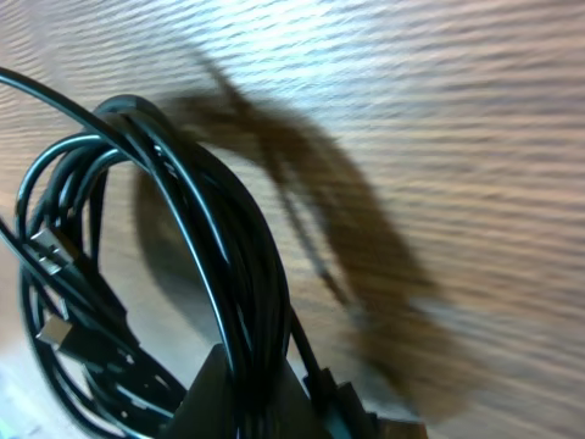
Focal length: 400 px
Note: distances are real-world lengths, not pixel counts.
Straight-line distance, the spot at column 223, row 156 to the spot at column 536, row 353: eighty-seven millimetres.
Straight-line distance, the spot at column 380, row 87 to the spot at column 513, row 167: twenty-nine millimetres.
Straight-line distance, the spot at column 341, row 132 to the spot at column 154, row 237: eighty-eight millimetres.
The spot at column 223, row 156 appears at a camera distance of one hundred twelve millimetres.
From where the picture was taken, the spot at column 341, row 132 is about ninety-one millimetres away.
In the comparison between the spot at column 328, row 185 and the spot at column 154, row 237, the closer to the camera is the spot at column 328, row 185.
